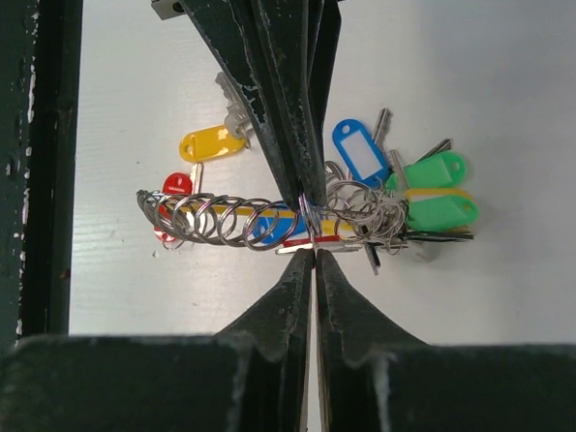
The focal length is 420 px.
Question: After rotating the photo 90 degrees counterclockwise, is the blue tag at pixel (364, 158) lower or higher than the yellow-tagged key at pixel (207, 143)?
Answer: Higher

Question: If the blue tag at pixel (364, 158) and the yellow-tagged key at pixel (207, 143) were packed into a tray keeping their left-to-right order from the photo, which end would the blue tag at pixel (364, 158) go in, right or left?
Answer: Right

